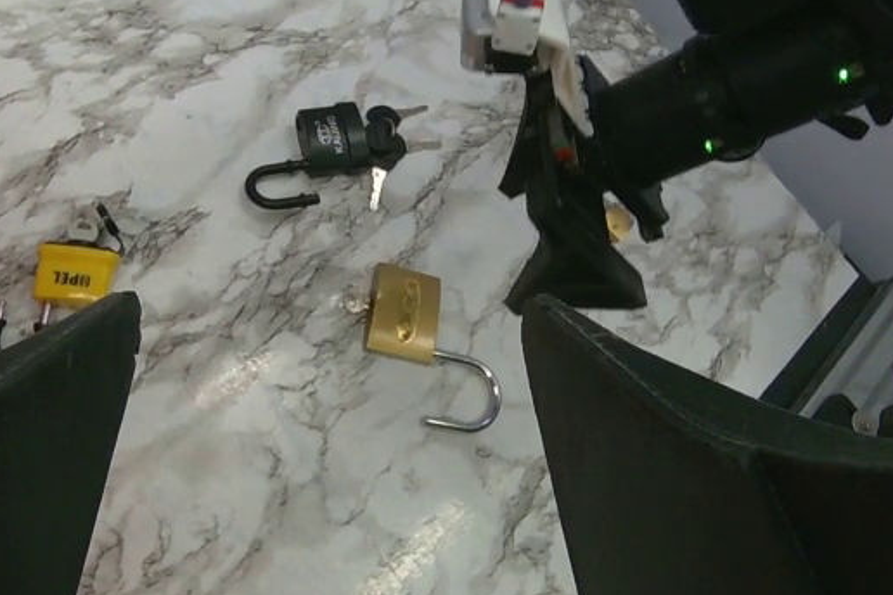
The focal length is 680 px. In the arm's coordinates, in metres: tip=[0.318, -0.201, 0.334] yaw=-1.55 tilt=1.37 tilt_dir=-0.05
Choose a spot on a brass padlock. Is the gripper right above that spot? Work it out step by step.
Brass padlock: pixel (405, 307)
Spot straight below the gripper: (181, 484)
Gap right in the image ~ 0.143 m
Gap up in the image ~ 0.125 m
Image right, in the arm's axes = (cos(yaw), sin(yaw)) = (cos(-1.55), sin(-1.55)) = (0.021, -1.000)
Image up, in the arm's axes = (-sin(yaw), cos(yaw)) = (1.000, 0.021)
Move = gap right * image right + gap up * image up = 0.143 * (0.021, -1.000) + 0.125 * (1.000, 0.021) = (0.128, -0.140) m
Goal = tip + move = (0.318, -0.201) + (0.128, -0.140) = (0.446, -0.341) m
Length of the move = sqrt(0.128**2 + (-0.140)**2) = 0.190 m
Lined up (within 0.02 m)? 0.190 >= 0.02, so no
